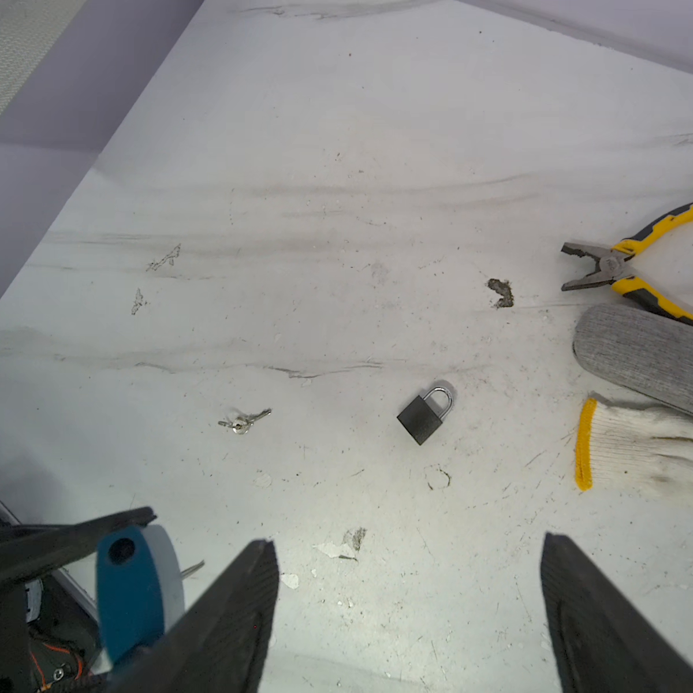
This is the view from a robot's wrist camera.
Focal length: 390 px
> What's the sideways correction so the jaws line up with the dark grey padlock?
Right 0.7 inches
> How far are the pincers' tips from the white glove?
11.4 inches
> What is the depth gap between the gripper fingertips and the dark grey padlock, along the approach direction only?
8.5 inches
